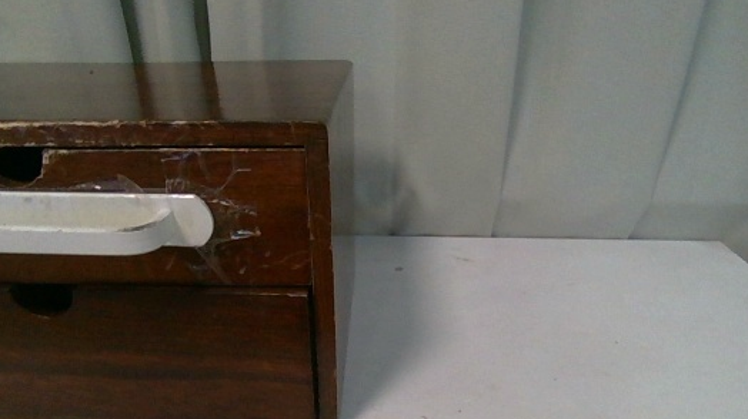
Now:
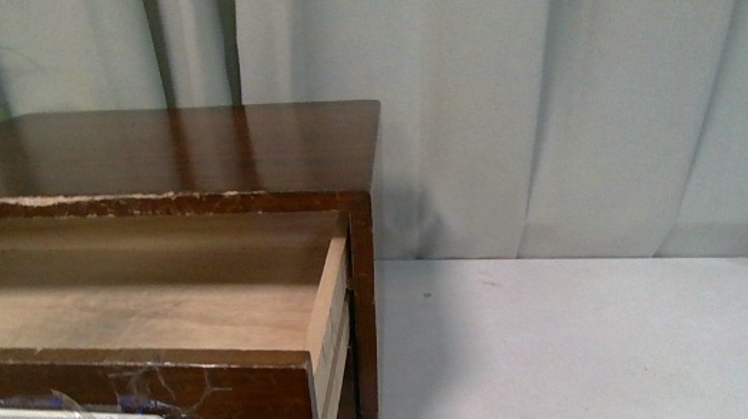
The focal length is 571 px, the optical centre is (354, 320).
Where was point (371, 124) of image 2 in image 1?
[340, 76]
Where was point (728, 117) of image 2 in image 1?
[705, 94]
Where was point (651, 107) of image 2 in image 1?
[628, 81]
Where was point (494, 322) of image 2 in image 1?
[465, 296]
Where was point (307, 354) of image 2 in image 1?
moved
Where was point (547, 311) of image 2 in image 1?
[519, 286]
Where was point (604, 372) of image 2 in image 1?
[574, 345]
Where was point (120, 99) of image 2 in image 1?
[85, 55]
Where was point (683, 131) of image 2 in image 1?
[659, 107]
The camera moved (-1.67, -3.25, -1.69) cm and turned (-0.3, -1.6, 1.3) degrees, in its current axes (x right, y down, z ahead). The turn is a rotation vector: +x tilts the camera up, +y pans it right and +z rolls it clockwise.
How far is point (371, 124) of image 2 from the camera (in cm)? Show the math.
In image 1: (340, 76)
Lens distortion: small
Without the rotation = (340, 76) rotated by (0.3, 1.6, -1.3) degrees = (350, 73)
Parallax in y = 73 − 124 = -51 px
Pixels from centre = 73 − 320 = -247 px
Depth = (focal length × move down − pixels from centre × move ahead) ÷ parallax = (571 × (-3.25) − (-247) × (-1.69)) ÷ (-51) = (-1855.75 − 417.43) ÷ (-51) = -2273.18 ÷ (-51) = 44.6 cm
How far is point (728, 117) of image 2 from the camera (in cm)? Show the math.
In image 1: (705, 94)
Lens distortion: small
Without the rotation = (705, 94) rotated by (0.3, 1.6, -1.3) degrees = (723, 78)
Parallax in y = 78 − 117 = -39 px
Pixels from centre = 78 − 320 = -242 px
Depth = (focal length × move down − pixels from centre × move ahead) ÷ parallax = (571 × (-3.25) − (-242) × (-1.69)) ÷ (-39) = (-1855.75 − 408.98) ÷ (-39) = -2264.73 ÷ (-39) = 58.1 cm
